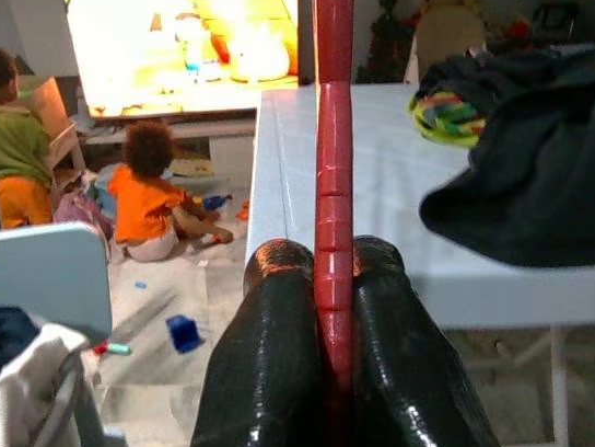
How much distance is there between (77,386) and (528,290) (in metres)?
0.409

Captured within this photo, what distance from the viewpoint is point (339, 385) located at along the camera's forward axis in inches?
2.62

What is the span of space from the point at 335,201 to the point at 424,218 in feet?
0.868

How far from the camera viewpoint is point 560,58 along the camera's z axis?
0.453m

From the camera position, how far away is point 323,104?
0.093 meters

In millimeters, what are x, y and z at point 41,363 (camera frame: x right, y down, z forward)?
(-230, 125, 389)

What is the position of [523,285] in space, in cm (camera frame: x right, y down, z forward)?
(13.7, 3.8, 27.0)

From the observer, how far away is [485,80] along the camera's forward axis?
1.763ft

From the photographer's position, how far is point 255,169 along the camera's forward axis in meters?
0.463

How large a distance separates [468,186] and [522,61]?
249 millimetres

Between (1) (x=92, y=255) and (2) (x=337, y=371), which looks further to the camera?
(1) (x=92, y=255)

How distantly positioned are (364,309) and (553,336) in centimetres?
93.6

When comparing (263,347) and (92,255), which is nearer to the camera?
(263,347)

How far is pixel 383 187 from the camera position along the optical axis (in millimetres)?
404

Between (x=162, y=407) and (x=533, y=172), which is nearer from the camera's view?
(x=533, y=172)

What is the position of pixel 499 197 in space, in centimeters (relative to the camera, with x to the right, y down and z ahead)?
(14.7, -1.9, 32.6)

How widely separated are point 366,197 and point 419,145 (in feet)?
0.562

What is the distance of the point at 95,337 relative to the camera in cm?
61.6

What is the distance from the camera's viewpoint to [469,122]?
0.534m

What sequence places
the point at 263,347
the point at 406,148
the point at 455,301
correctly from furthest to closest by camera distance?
1. the point at 406,148
2. the point at 455,301
3. the point at 263,347

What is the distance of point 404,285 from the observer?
0.243ft

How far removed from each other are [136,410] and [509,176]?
1063 millimetres

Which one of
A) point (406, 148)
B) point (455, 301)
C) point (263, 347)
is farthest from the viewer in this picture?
point (406, 148)
